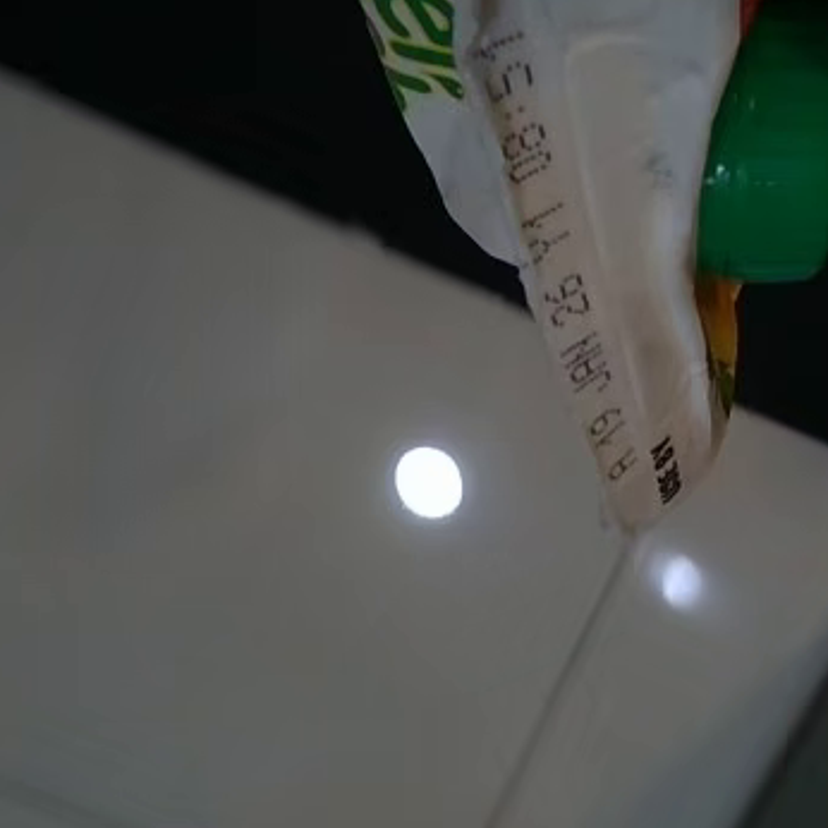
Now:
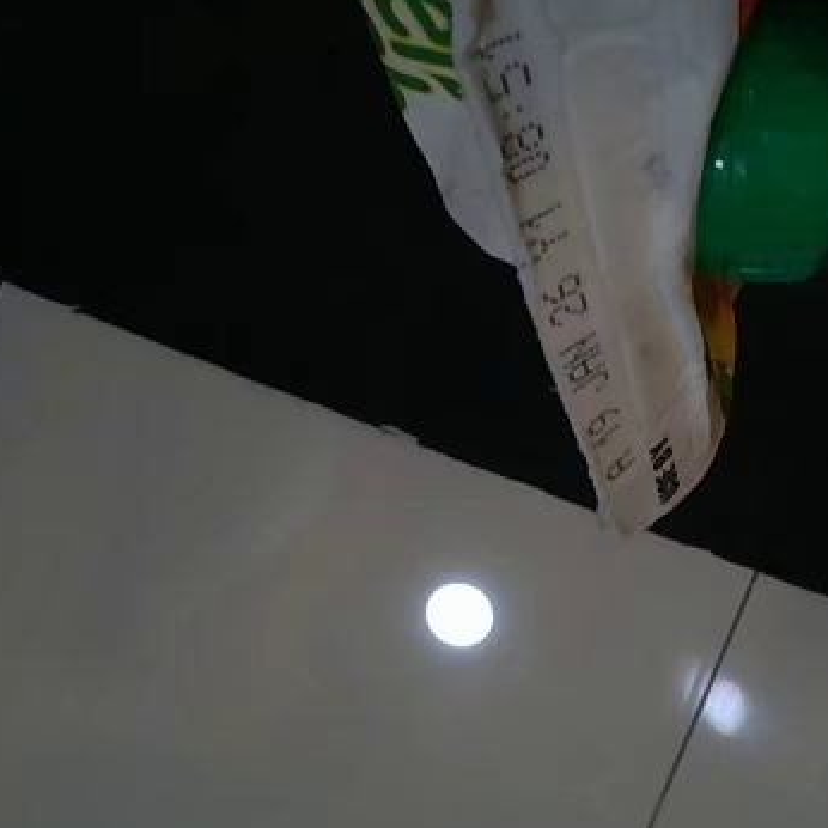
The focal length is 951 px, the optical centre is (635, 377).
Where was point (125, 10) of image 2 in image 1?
out of view
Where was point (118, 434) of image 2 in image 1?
[82, 220]
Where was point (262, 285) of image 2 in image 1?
[228, 76]
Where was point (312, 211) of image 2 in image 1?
[281, 1]
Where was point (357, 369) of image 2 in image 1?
[323, 168]
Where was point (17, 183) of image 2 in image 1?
out of view
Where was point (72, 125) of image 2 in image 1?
out of view
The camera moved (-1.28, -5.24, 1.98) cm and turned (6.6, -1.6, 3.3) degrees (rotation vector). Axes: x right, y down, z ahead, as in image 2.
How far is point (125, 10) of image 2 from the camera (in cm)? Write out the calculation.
In image 1: out of view, so can't triangulate
Depth ≈ 62.6 cm
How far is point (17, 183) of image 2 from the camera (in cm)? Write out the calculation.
In image 1: out of view, so can't triangulate
Depth ≈ 64.5 cm
